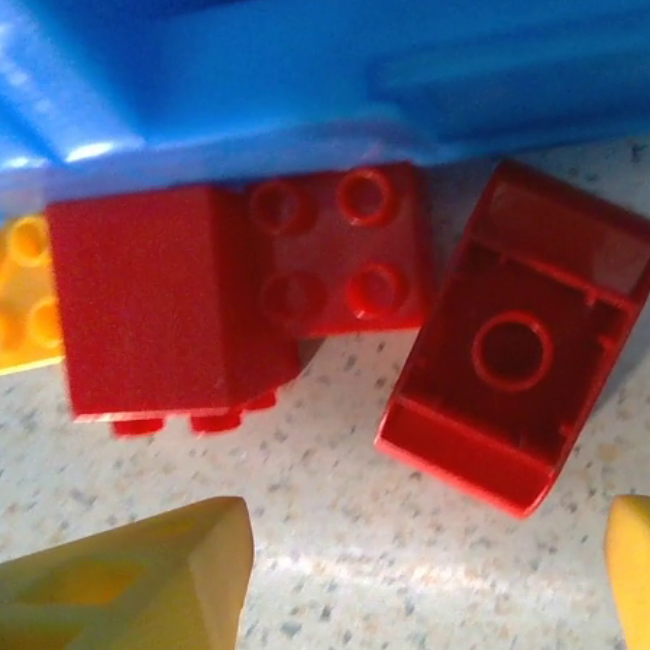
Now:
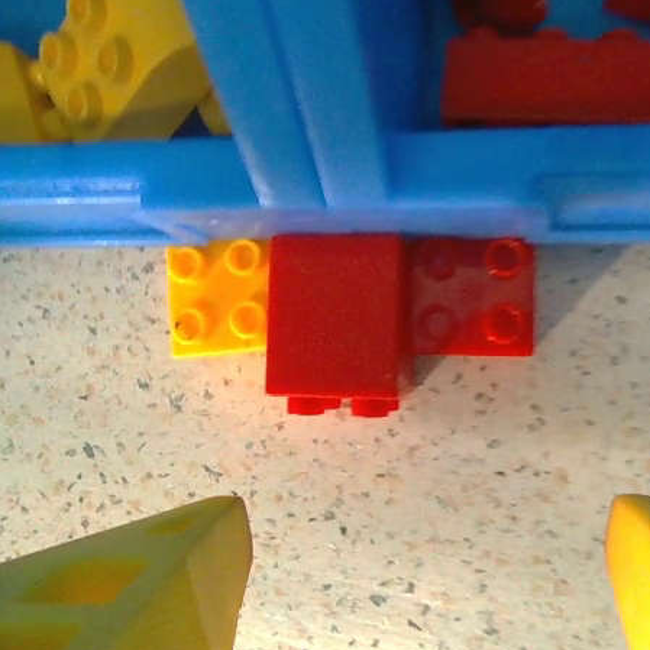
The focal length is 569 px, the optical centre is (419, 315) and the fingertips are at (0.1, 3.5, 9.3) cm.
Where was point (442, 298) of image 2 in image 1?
[298, 261]
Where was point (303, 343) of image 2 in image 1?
[106, 350]
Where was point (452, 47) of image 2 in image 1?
out of view
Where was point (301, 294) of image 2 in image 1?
[93, 284]
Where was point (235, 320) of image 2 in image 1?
[37, 324]
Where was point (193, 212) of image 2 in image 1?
out of view
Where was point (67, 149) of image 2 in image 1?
out of view
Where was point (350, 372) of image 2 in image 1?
[171, 381]
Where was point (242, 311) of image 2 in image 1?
[43, 312]
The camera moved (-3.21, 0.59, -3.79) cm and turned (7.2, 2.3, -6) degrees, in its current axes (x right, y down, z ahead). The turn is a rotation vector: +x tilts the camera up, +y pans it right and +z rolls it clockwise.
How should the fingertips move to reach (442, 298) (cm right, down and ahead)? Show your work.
Match in image 1: (298, 261)
Lens distortion: small
Corrected for the turn = (298, 261) rotated by (-7.2, -2.3, 6) degrees = (277, 319)
Shift in x = 277 - 442 = -165 px
Pixels from centre = 277 - 419 = -142 px
Depth = (focal length * move right - pixels from centre * move ahead) / shift = (569 * (-3.21) - (-142) * (-3.79)) / (-165) = (-1826.49 - 538.18) / (-165) = -2364.67 / (-165) = 14.3 cm
Right of the camera = (x - centre x) * depth / focal length = (442 - 419) * 14.3 / 569 = 0.6 cm
Down from the camera = (y - centre y) * depth / focal length = (298 - 315) * 14.3 / 569 = -0.4 cm
From the fingertips = (right, down, depth) - fingertips = (0.6, -0.4, 14.3) - (0.1, 3.5, 9.3) = (0.5, -3.9, 5.0) cm
Between the fingers? no
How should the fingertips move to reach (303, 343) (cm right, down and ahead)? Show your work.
Match in image 1: (106, 350)
Lens distortion: small
Corrected for the turn = (106, 350) rotated by (-7.2, -2.3, 6) degrees = (66, 389)
Shift in x = 66 - 303 = -237 px
Pixels from centre = 66 - 419 = -353 px
Depth = (focal length * move right - pixels from centre * move ahead) / shift = (569 * (-3.21) - (-353) * (-3.79)) / (-237) = (-1826.49 - 1337.87) / (-237) = -3164.36 / (-237) = 13.4 cm
Right of the camera = (x - centre x) * depth / focal length = (303 - 419) * 13.4 / 569 = -2.7 cm
Down from the camera = (y - centre y) * depth / focal length = (343 - 315) * 13.4 / 569 = 0.7 cm
From the fingertips = (right, down, depth) - fingertips = (-2.7, 0.7, 13.4) - (0.1, 3.5, 9.3) = (-2.8, -2.8, 4.1) cm
Between the fingers? no
